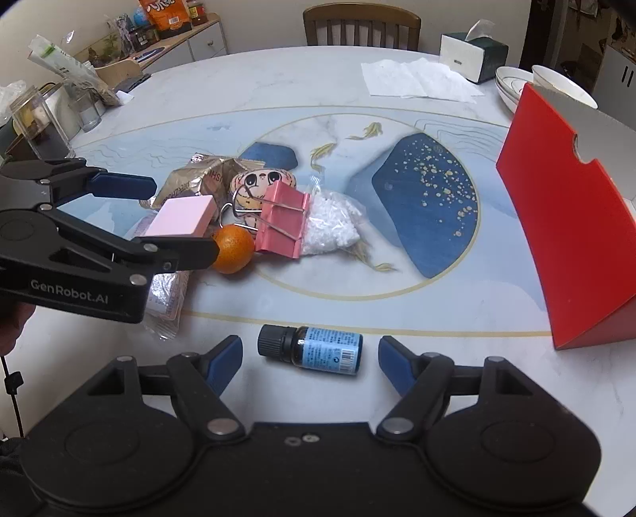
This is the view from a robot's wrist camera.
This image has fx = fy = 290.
**I need to know: is point [287, 199] over 30 cm from the camera?**
no

**What distance is there between the blue label seen at [312, 348] and point [287, 199]? I need it in centimeters. Roughly is fine. Tell me briefly.**
Roughly 11 cm.

**Camera distance of the blue label seen at [312, 348]? I need it in centimeters. Roughly is fine. Tell me briefly.**
Maybe 16 cm.

**Tell me the distance from the camera to point [377, 241]. I need it in centimeters. Roughly is fine. Tell me briefly.**
Roughly 23 cm from the viewpoint.

